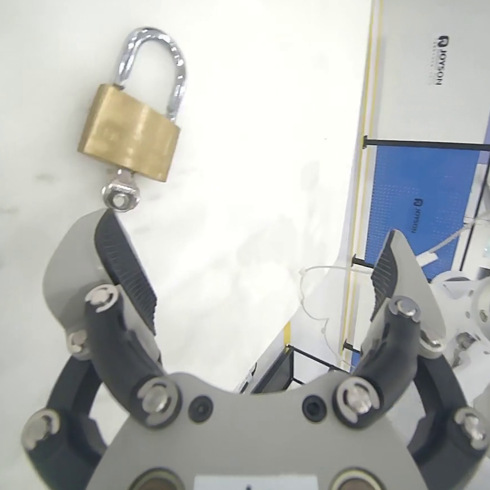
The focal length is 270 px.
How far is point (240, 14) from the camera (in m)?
0.189
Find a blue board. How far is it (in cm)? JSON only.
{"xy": [421, 188], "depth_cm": 278.0}
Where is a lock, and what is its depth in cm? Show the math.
Location: (123, 132)
Edges: (91, 106), (179, 132)
Size in the image = sqrt((179 - 91)^2 + (132 - 106)^2) = 92 px
Physical size ≈ 4.8 cm
Distance from the camera = focal length * physical size / size in the image = 270 * 4.8 / 92 = 14.1 cm
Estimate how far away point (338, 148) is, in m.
0.429
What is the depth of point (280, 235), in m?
0.331
